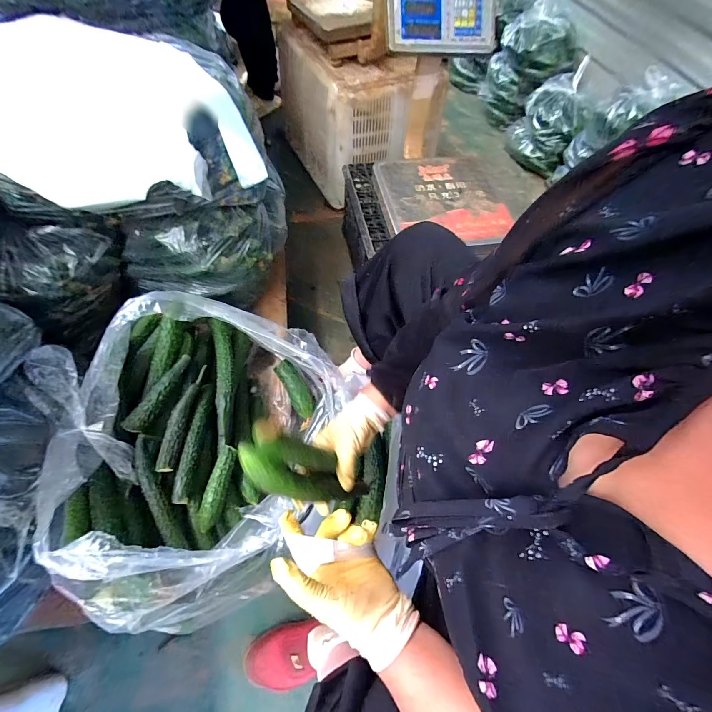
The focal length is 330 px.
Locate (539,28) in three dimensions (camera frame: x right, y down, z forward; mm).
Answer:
(826, -1472, 1468)

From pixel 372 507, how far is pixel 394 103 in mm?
1189

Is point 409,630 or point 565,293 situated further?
point 409,630

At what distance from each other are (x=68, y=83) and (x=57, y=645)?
104.6cm

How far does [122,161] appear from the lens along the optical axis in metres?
0.573

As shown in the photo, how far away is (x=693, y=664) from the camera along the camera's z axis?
5.05 inches

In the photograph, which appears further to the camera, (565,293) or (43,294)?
(43,294)

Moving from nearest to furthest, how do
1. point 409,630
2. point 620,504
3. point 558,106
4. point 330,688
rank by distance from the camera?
point 620,504, point 409,630, point 330,688, point 558,106

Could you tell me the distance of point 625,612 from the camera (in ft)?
0.496

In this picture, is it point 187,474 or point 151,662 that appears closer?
point 187,474

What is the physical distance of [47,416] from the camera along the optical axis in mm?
547

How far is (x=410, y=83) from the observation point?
1.057m

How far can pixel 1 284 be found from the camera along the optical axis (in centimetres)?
59.7

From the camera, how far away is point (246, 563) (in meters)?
0.489

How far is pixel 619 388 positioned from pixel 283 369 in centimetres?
62.7

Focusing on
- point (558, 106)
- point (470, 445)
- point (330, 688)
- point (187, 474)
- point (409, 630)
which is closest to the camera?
point (470, 445)

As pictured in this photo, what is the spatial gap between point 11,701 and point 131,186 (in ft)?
2.715

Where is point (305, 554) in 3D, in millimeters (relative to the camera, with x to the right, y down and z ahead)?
(-56, 220, 361)

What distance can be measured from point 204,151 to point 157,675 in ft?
3.217

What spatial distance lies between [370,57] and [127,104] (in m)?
0.861

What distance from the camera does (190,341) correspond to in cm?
64.6

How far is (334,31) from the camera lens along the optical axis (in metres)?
1.064

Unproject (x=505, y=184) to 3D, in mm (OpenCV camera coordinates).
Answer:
(655, -748, 1425)
